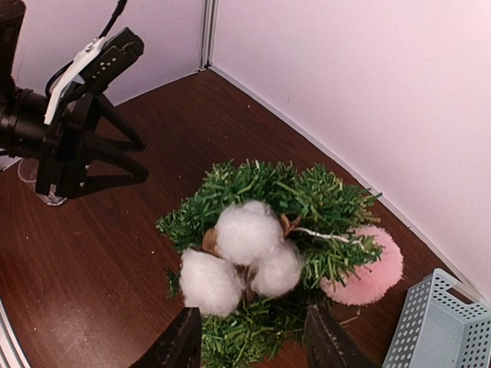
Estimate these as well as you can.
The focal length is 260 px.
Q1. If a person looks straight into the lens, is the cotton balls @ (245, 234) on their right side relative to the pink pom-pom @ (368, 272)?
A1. Yes

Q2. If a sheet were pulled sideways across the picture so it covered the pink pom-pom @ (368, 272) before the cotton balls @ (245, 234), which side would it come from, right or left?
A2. Right

